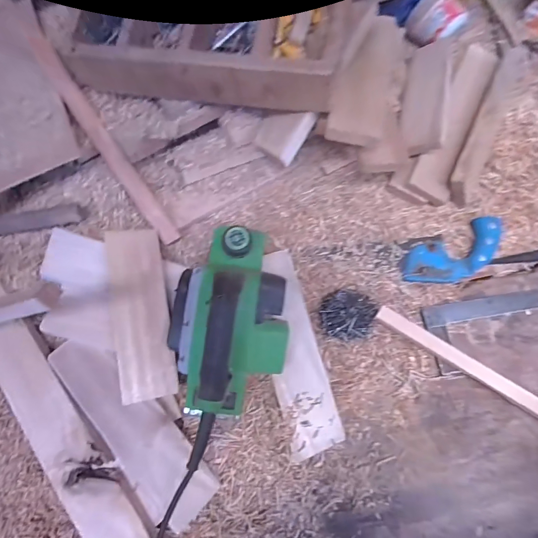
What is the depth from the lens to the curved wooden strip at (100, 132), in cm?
53.8
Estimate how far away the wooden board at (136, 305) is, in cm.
49.3
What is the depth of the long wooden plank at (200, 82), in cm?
47.7
